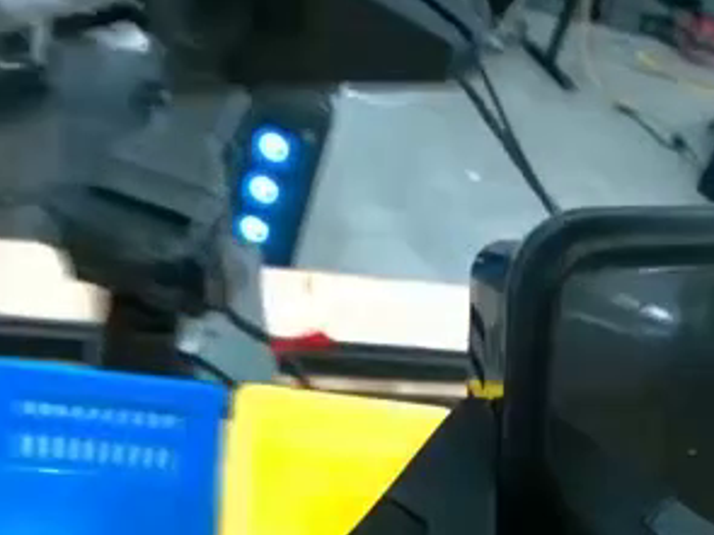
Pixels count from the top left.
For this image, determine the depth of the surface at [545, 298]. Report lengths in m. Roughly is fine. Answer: 0.08 m.
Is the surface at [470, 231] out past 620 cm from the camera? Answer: No.
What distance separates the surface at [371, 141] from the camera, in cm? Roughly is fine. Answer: 298 cm.
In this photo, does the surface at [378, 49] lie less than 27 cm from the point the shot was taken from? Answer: Yes.
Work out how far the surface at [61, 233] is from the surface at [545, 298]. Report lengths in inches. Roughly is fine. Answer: 16 in.
